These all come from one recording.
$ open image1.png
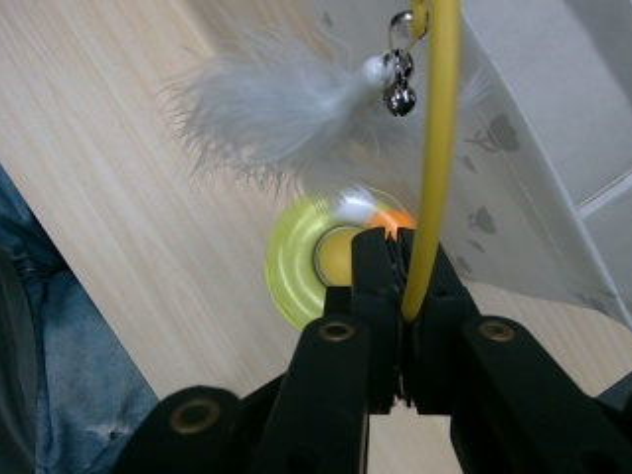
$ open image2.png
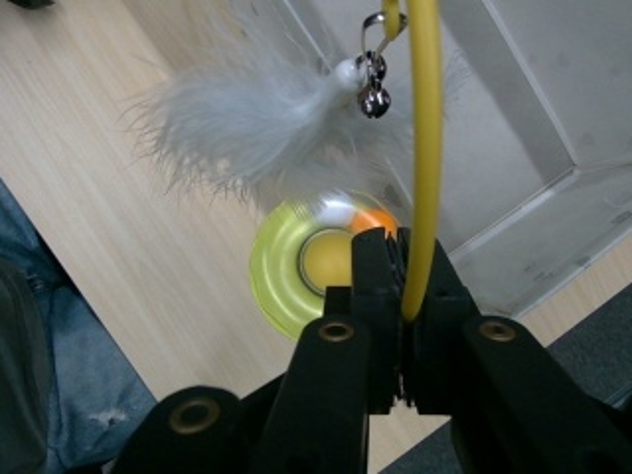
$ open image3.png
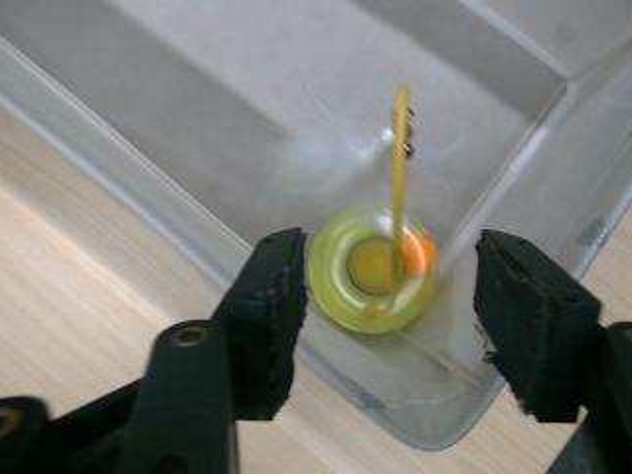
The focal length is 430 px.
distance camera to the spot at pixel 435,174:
33.4 centimeters
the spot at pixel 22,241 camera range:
36.4 centimeters
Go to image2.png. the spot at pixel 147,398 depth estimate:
47.7 centimeters
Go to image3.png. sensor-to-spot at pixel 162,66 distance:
36.2 centimeters
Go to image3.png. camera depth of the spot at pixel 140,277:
35.2 centimeters
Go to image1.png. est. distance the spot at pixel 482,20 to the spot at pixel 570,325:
28.9 centimeters
